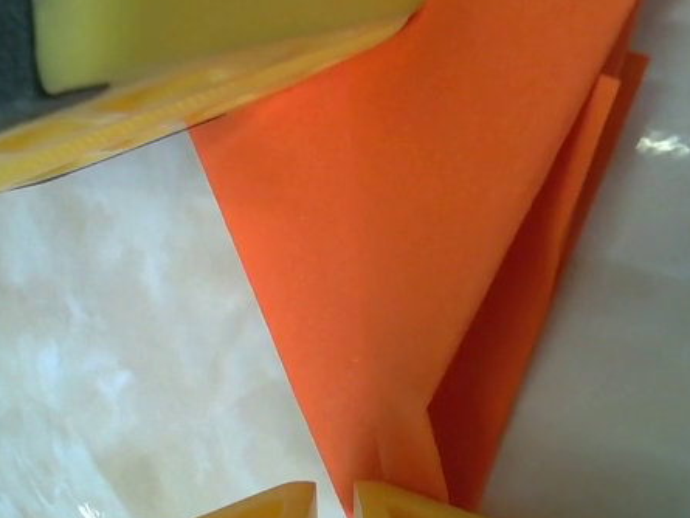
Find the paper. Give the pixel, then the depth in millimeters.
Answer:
(442,211), 78 millimeters

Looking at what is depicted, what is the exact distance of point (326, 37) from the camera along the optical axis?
52mm

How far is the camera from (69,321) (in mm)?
144

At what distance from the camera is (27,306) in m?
0.156

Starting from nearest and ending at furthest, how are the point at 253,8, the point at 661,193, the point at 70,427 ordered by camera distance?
the point at 253,8
the point at 661,193
the point at 70,427

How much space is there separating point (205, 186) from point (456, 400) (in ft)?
0.187

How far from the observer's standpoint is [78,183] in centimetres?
13.2

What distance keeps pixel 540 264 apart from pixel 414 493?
3.7 cm

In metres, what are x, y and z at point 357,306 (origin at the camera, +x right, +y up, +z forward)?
(0.002, -0.007, 0.088)

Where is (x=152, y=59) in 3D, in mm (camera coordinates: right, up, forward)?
(-12, 12, 38)

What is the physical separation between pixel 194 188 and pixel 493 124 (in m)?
0.058

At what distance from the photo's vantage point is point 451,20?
0.073 metres

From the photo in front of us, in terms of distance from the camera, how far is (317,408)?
0.096m

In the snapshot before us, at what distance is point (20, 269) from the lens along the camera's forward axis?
154mm

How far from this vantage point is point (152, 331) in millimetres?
124

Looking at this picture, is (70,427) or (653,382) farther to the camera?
(70,427)

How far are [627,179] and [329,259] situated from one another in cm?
4.1

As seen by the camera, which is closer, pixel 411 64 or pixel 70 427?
pixel 411 64
